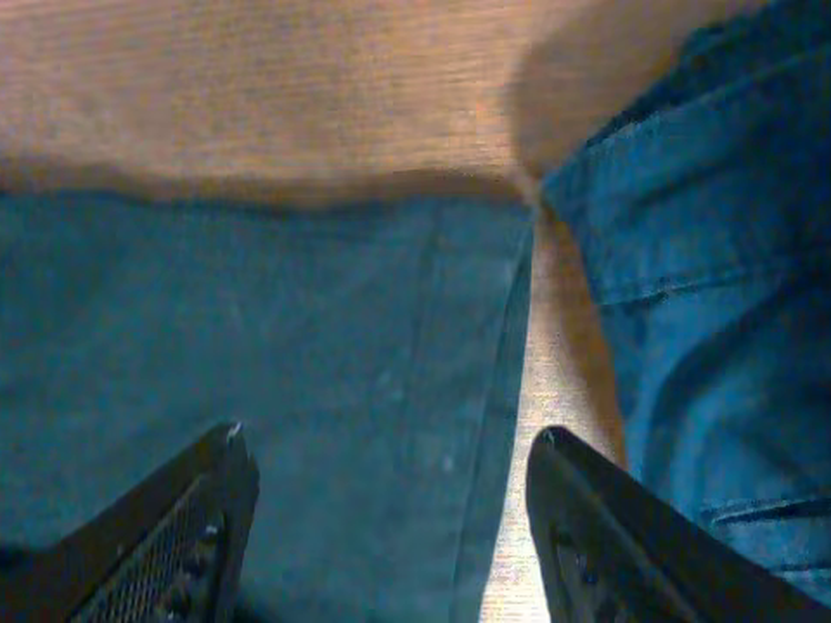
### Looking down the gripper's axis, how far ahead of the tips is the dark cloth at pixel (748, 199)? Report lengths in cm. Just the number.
4.4

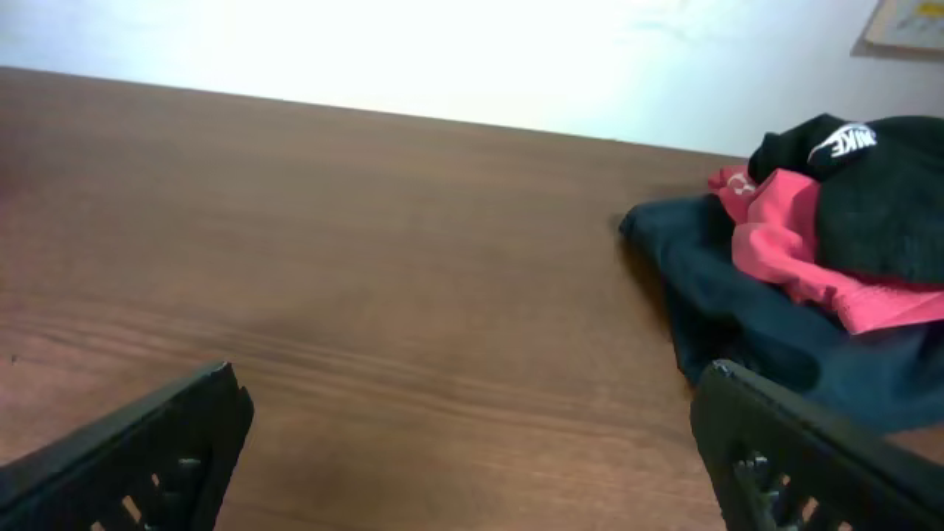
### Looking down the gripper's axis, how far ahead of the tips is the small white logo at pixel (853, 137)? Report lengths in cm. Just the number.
24.8

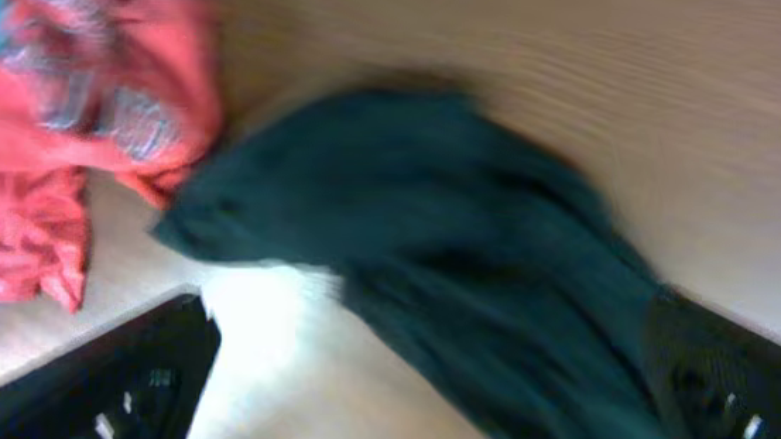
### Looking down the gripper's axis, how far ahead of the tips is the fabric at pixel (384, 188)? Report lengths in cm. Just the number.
18.8

